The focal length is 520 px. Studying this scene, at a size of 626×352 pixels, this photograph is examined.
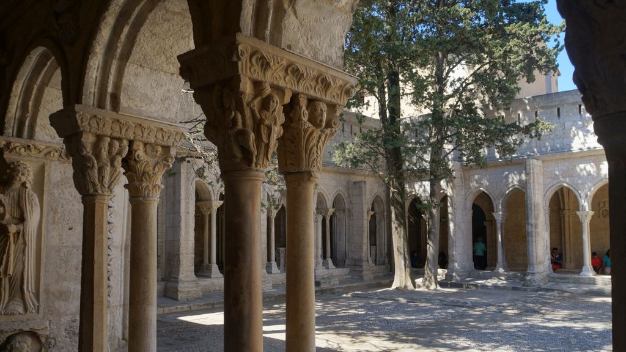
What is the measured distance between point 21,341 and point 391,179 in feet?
33.0

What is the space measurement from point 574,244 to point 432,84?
10.3 metres

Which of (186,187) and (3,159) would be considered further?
(186,187)

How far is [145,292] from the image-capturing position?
446 cm

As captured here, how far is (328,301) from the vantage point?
41.5 ft

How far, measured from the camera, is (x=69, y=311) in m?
5.96

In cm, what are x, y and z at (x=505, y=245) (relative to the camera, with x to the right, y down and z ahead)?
(751, 274, 2036)

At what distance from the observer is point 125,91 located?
4.62m

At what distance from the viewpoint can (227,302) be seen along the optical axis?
2.88m

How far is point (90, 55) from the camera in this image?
435 centimetres

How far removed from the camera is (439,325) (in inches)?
366

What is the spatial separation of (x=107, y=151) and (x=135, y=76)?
73cm

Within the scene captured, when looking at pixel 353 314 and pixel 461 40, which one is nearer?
pixel 353 314

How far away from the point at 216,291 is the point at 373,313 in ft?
16.4

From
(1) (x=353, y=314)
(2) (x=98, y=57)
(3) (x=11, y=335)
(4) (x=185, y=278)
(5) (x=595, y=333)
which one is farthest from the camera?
(4) (x=185, y=278)

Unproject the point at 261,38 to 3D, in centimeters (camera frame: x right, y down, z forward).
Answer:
(-29, -79, 299)

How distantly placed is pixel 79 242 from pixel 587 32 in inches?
237

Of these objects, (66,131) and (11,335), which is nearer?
(66,131)

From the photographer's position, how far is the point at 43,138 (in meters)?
5.90

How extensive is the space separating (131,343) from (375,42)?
543cm

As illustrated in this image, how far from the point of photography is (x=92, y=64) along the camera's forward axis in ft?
14.4

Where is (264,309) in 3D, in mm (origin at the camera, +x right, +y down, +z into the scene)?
(-1096, 3013, 11750)

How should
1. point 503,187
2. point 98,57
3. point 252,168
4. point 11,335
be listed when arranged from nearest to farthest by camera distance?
point 252,168, point 98,57, point 11,335, point 503,187
